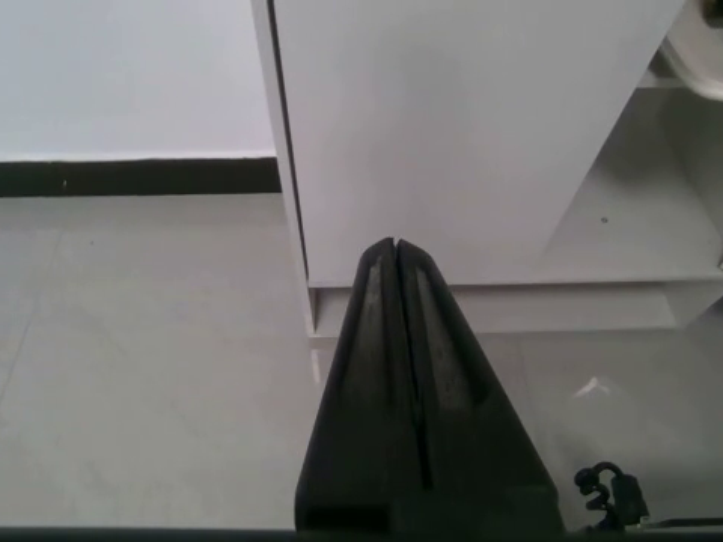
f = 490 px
depth from camera for the floor at <101, 347>
55 centimetres.
how far is it the spot at pixel <256, 255> to the floor at <101, 347>
20 centimetres.
Estimate how far from the lens the spot at pixel <234, 441> is.
50 centimetres.
Estimate the distance that separates the spot at pixel <533, 330> and the spot at pixel <176, 396>.
40 centimetres.
Are the camera and the spot at pixel <288, 238> separated by more than 40 centimetres?
Yes.
